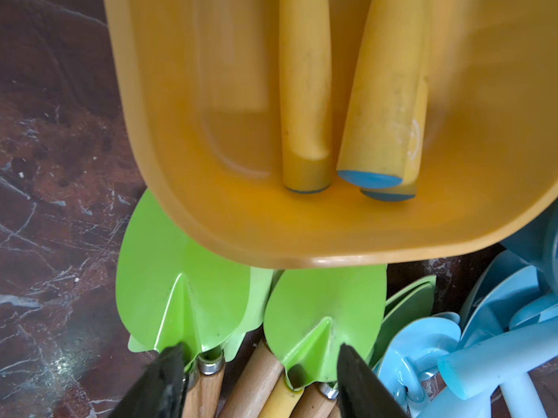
**The yellow bin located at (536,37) — left of the gripper or not? Reply YES or NO.**
NO

**i need the depth for the yellow bin
Answer in m.**
0.111 meters

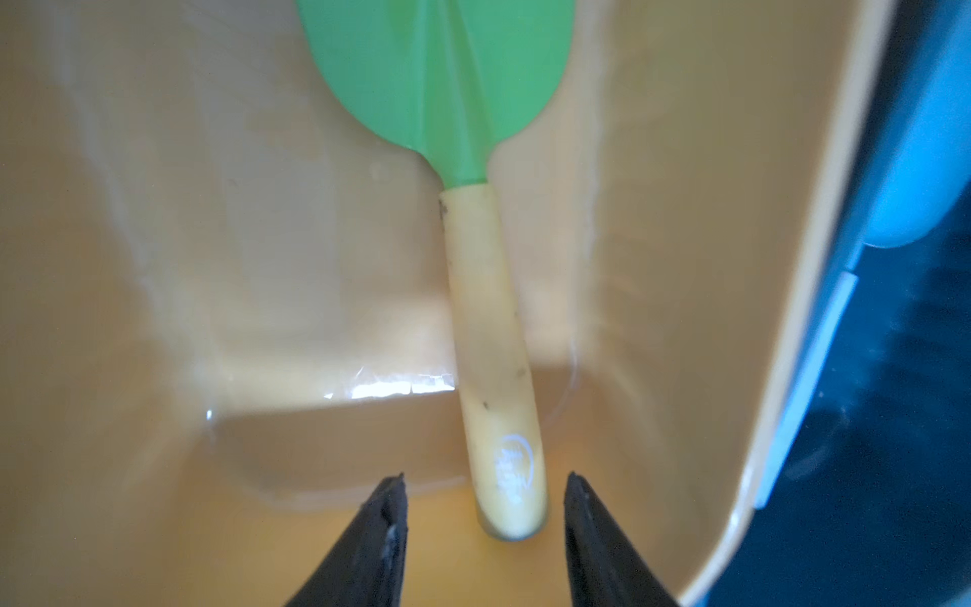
**The yellow bin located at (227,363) — left of the gripper or not? Reply YES or NO.**
YES

**i need the depth for the green shovel
Answer in m.**
0.087 meters

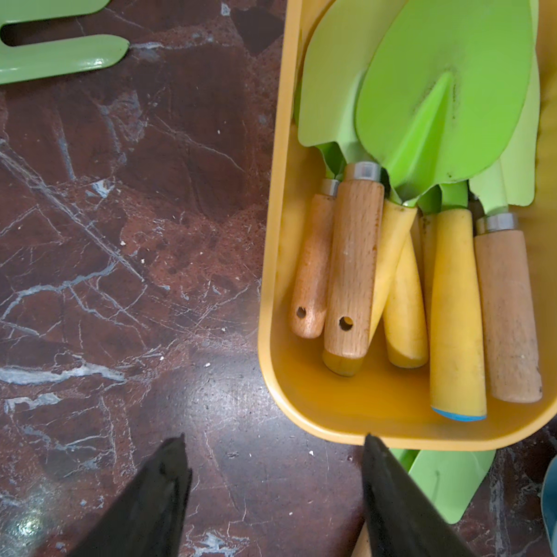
**The light wooden handle located at (501,254) — left of the gripper or not? Reply YES or NO.**
NO

**i need the depth for the light wooden handle located at (501,254)
Answer in m.**
0.159 meters

